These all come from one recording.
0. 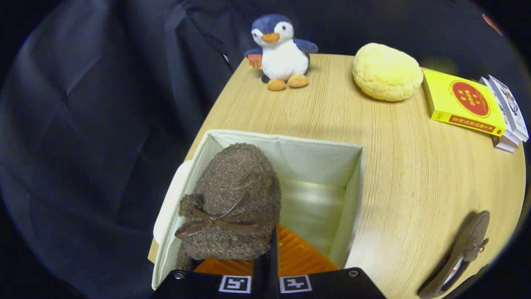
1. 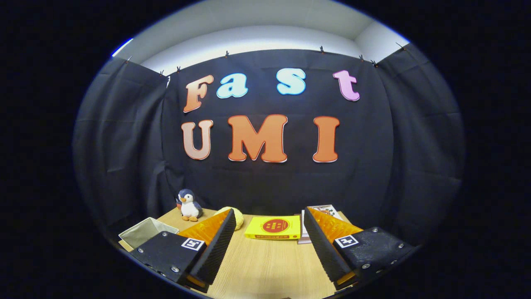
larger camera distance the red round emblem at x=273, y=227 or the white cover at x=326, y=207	white cover
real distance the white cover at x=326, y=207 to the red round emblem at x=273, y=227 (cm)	31
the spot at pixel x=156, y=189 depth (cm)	84
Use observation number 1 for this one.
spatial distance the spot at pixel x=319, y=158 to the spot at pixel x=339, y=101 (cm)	42
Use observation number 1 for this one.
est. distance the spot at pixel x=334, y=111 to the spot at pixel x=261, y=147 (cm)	50
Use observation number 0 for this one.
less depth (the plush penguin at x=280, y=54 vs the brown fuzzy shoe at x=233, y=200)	brown fuzzy shoe
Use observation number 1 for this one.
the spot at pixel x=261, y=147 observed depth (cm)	81
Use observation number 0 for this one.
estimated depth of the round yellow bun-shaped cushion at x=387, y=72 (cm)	29
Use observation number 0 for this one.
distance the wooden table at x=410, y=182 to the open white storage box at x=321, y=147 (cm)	23
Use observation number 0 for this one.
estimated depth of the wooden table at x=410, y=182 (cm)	27
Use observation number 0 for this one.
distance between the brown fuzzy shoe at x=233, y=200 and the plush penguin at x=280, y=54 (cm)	41
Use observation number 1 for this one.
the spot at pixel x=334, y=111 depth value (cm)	71
